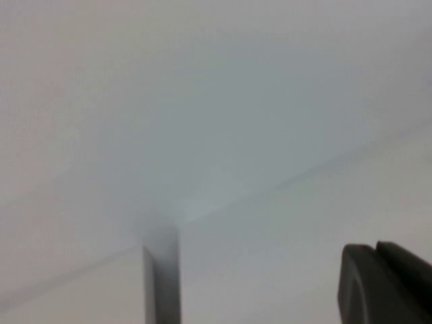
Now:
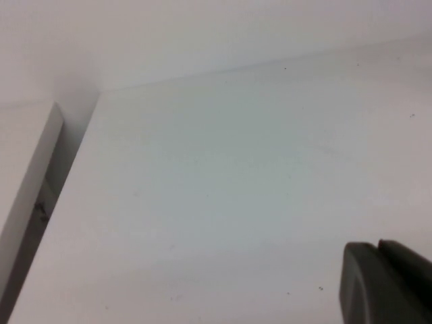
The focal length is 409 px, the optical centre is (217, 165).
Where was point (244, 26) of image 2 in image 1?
[296, 148]
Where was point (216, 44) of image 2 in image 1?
[277, 166]
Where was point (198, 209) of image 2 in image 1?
out of view
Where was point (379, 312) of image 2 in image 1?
on the gripper
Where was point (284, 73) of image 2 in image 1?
[342, 177]
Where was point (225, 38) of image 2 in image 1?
[283, 161]
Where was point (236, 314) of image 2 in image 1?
out of view
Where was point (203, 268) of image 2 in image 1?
out of view
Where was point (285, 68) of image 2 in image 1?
[341, 170]
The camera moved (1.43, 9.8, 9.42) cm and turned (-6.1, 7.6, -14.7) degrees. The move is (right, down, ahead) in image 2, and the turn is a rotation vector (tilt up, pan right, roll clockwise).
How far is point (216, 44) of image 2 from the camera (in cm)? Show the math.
Match in image 1: (277, 166)
Lens distortion: small
Without the rotation = (277, 166) rotated by (6.1, -7.6, 14.7) degrees = (226, 131)
Shift in y = 131 − 44 = 87 px
Pixels from centre = 131 − 165 = -34 px
Depth = (focal length × move down − pixels from centre × move ahead) / shift = (409 × 9.8 − (-34) × 9.42) / 87 = (4008.2 − (-320.28)) / 87 = 4328.48 / 87 = 49.8 cm
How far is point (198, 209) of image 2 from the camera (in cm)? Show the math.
Match in image 1: out of view, so can't triangulate
Depth by eye ≈ 33.5 cm
